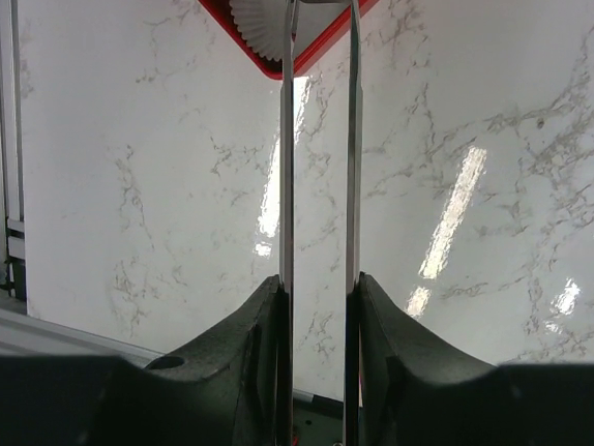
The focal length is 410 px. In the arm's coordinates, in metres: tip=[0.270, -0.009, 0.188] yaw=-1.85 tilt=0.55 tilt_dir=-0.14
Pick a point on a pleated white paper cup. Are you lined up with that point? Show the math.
Pleated white paper cup: at (258, 8)
Where the gripper would land: (340, 182)
Gap right in the picture ≈ -0.054 m
Gap up in the picture ≈ 0.119 m
Picture right, in the arm's axes = (cos(yaw), sin(yaw)) = (cos(-1.85), sin(-1.85)) = (-0.276, -0.961)
Picture up, in the arm's axes = (-sin(yaw), cos(yaw)) = (0.961, -0.276)
Move = gap right × picture right + gap up × picture up = -0.054 × (-0.276, -0.961) + 0.119 × (0.961, -0.276) = (0.129, 0.019) m
New position = tip + move = (0.270, -0.009) + (0.129, 0.019) = (0.399, 0.010) m
Distance to move = √(0.129² + 0.019²) = 0.130 m
Lined up (within 0.02 m)? 0.130 ≥ 0.02, so no
